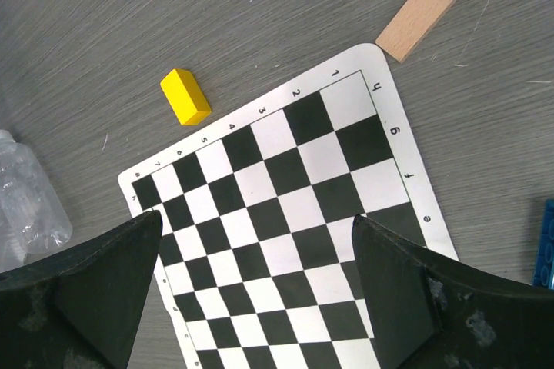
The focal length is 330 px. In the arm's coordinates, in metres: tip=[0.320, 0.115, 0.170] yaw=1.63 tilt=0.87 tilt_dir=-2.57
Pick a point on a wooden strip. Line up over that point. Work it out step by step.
Wooden strip: pixel (418, 14)
Going straight down, the gripper lands at: (349, 181)
Gap right in the image ≈ 0.047 m
Gap up in the image ≈ 0.122 m
Image right, in the arm's axes = (cos(yaw), sin(yaw)) = (cos(1.63), sin(1.63)) = (-0.059, 0.998)
Image up, in the arm's axes = (-sin(yaw), cos(yaw)) = (-0.998, -0.059)
Move = gap right × image right + gap up × image up = 0.047 × (-0.059, 0.998) + 0.122 × (-0.998, -0.059) = (-0.125, 0.040) m
Target = tip + move = (0.320, 0.115) + (-0.125, 0.040) = (0.195, 0.155) m
Length of the move = √((-0.125)² + 0.040²) = 0.131 m
Lined up to begin with (within 0.02 m)? 0.131 ≥ 0.02, so no
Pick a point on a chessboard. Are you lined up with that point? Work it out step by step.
Chessboard: pixel (260, 187)
Going straight down, the gripper lands at: (349, 181)
Gap right in the image ≈ -0.087 m
Gap up in the image ≈ -0.012 m
Image right, in the arm's axes = (cos(yaw), sin(yaw)) = (cos(1.63), sin(1.63)) = (-0.059, 0.998)
Image up, in the arm's axes = (-sin(yaw), cos(yaw)) = (-0.998, -0.059)
Move = gap right × image right + gap up × image up = -0.087 × (-0.059, 0.998) + (-0.012) × (-0.998, -0.059) = (0.017, -0.086) m
Target = tip + move = (0.320, 0.115) + (0.017, -0.086) = (0.337, 0.029) m
Length of the move = √(0.017² + (-0.086)²) = 0.088 m
Lined up (within 0.02 m)? 0.088 ≥ 0.02, so no
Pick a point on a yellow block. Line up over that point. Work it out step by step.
Yellow block: pixel (178, 84)
Going straight down, the gripper lands at: (349, 181)
Gap right in the image ≈ -0.161 m
Gap up in the image ≈ 0.087 m
Image right, in the arm's axes = (cos(yaw), sin(yaw)) = (cos(1.63), sin(1.63)) = (-0.059, 0.998)
Image up, in the arm's axes = (-sin(yaw), cos(yaw)) = (-0.998, -0.059)
Move = gap right × image right + gap up × image up = -0.161 × (-0.059, 0.998) + 0.087 × (-0.998, -0.059) = (-0.077, -0.166) m
Target = tip + move = (0.320, 0.115) + (-0.077, -0.166) = (0.243, -0.051) m
Length of the move = √((-0.077)² + (-0.166)²) = 0.183 m
Lined up to begin with (within 0.02 m)? 0.183 ≥ 0.02, so no
